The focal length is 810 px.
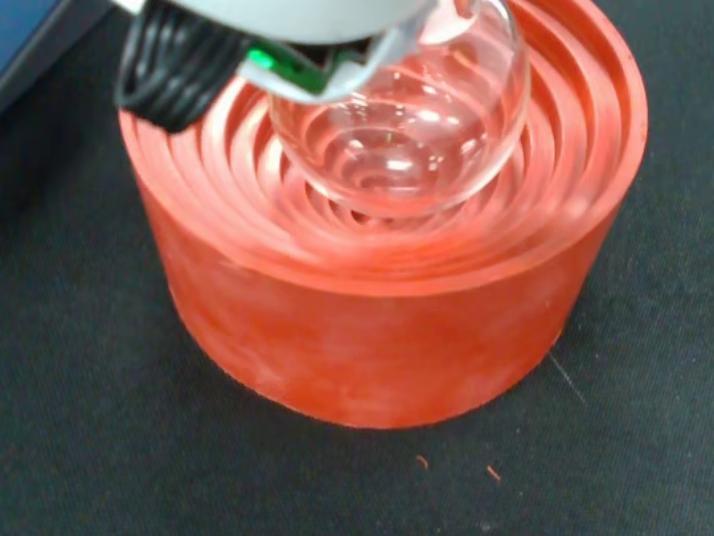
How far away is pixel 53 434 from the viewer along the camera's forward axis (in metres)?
0.16

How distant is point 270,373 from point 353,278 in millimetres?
36

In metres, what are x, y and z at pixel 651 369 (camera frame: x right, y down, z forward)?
(0.061, 0.021, 0.169)

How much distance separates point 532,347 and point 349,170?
0.05 m

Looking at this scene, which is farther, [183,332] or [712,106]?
[712,106]

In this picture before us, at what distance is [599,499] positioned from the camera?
6.02 inches

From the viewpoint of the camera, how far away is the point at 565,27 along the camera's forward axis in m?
0.16

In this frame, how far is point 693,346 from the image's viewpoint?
0.17 meters

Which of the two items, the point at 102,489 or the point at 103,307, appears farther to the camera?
the point at 103,307

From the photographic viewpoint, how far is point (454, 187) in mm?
141

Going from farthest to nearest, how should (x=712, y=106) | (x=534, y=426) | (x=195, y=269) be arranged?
(x=712, y=106), (x=534, y=426), (x=195, y=269)

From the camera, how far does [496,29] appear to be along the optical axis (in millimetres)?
133

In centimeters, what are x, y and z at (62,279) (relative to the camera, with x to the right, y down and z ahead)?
(-6.3, 0.3, 17.7)

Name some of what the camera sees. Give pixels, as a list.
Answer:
- red ribbed ring stand (374, 306)

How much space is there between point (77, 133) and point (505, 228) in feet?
0.38

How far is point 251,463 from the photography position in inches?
6.10

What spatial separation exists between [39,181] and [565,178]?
0.397 feet

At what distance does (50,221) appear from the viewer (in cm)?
18.5
